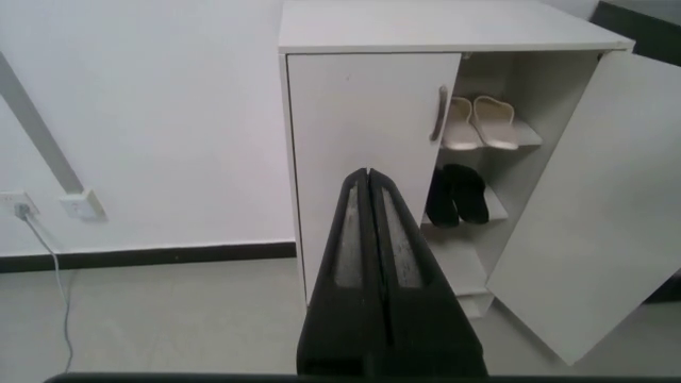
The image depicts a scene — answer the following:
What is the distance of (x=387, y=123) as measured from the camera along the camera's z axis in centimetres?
51.5

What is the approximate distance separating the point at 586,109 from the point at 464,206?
31.0 cm

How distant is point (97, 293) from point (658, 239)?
1265mm

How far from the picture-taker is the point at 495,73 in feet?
2.51

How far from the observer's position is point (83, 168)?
813 millimetres

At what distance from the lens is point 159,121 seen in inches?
29.72

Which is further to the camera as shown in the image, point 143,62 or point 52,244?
point 52,244

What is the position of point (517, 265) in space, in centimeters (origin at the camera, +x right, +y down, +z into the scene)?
(38.6, 15.1, 76.1)

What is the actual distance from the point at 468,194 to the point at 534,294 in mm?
253

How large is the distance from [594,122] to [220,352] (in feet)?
3.04

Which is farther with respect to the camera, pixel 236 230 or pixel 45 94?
pixel 236 230

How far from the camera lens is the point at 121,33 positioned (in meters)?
0.64

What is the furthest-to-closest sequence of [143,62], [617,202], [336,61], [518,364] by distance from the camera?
[518,364], [143,62], [617,202], [336,61]

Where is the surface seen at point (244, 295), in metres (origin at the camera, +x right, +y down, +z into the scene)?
(-0.272, 0.280, 0.988)

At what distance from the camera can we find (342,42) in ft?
1.42

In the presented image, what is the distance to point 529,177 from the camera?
0.70m

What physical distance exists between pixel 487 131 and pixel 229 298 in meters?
0.79

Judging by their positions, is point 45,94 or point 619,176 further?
point 45,94

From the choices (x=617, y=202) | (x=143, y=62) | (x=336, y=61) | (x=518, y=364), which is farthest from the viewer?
(x=518, y=364)

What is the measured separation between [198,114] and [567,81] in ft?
2.32

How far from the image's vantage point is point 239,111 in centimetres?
75.5

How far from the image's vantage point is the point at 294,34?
451 mm

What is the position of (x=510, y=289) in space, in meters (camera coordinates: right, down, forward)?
(0.392, 0.217, 0.806)
